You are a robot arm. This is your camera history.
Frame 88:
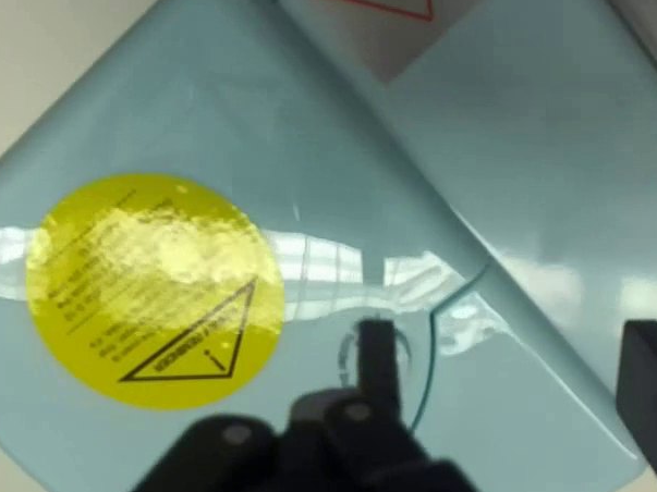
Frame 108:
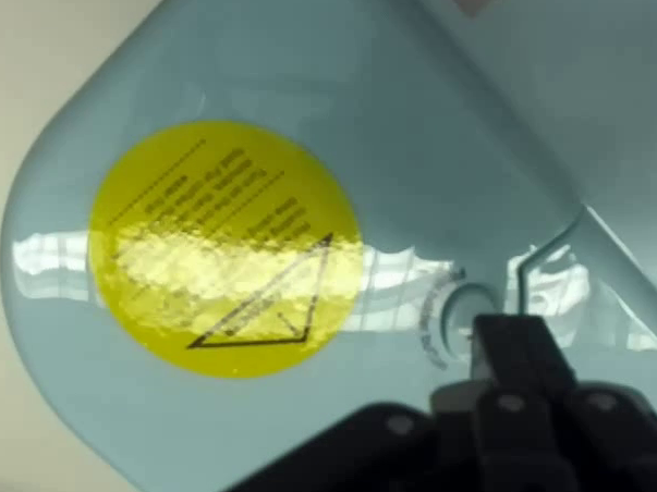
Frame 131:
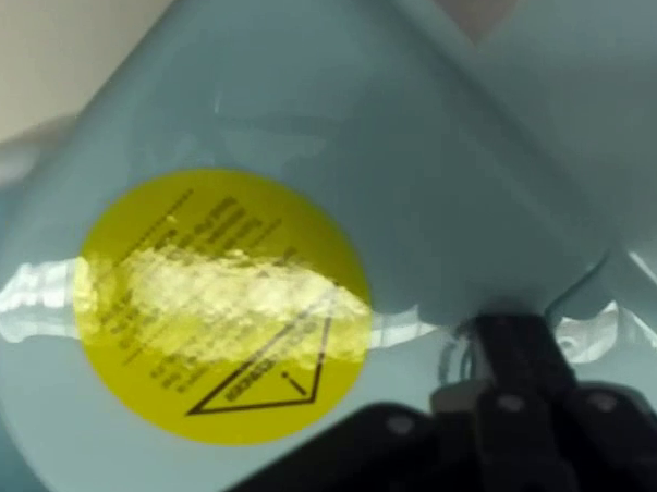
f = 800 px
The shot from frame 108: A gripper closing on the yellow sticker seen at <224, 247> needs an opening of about 66 millimeters.
